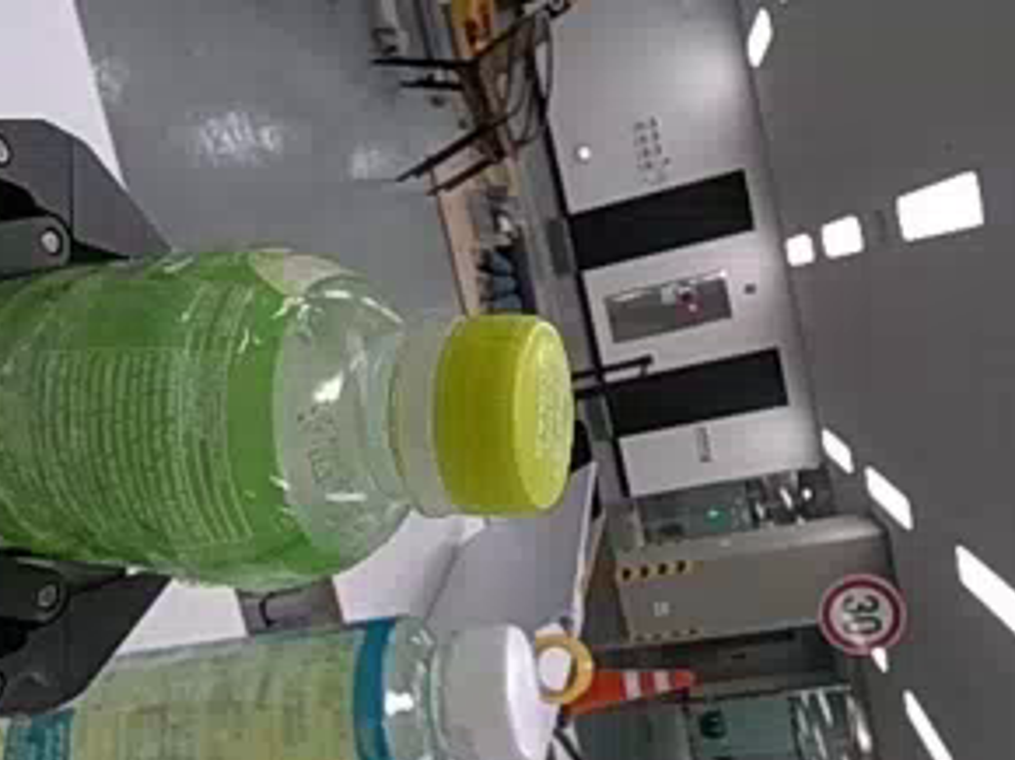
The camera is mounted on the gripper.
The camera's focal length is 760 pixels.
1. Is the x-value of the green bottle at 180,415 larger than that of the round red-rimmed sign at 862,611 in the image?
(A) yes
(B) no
B
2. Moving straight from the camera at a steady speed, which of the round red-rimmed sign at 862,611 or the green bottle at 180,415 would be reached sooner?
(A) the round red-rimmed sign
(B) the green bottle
B
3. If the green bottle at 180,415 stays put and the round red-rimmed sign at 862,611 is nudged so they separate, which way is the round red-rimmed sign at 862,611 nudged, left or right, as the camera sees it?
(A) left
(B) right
B
